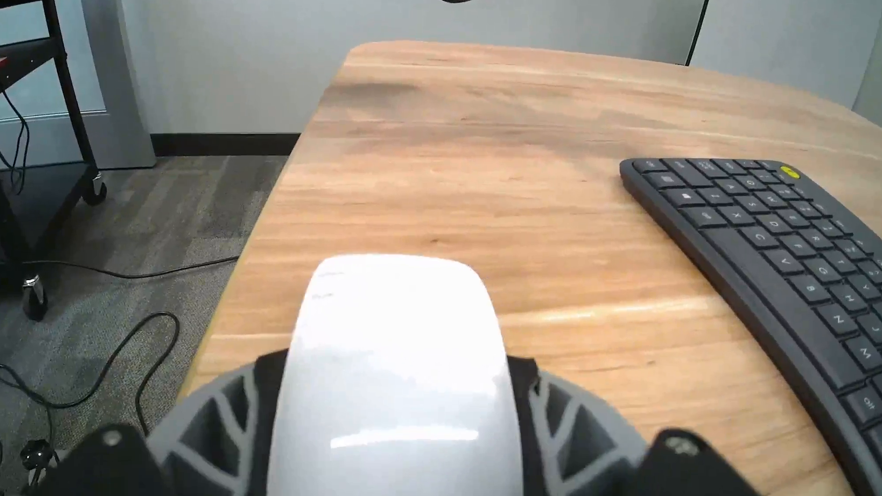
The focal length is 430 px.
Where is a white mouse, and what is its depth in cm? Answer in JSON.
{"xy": [396, 470], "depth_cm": 8.0}
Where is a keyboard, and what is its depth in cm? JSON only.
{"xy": [807, 243], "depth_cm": 17.0}
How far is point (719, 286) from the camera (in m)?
0.164
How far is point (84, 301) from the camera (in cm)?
111.9
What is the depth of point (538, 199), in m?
0.222
